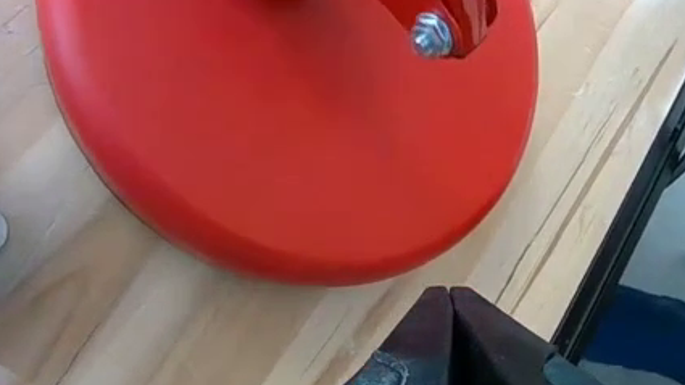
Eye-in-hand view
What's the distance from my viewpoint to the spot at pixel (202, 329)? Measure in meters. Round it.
0.17 m
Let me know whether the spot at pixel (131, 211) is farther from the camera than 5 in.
yes
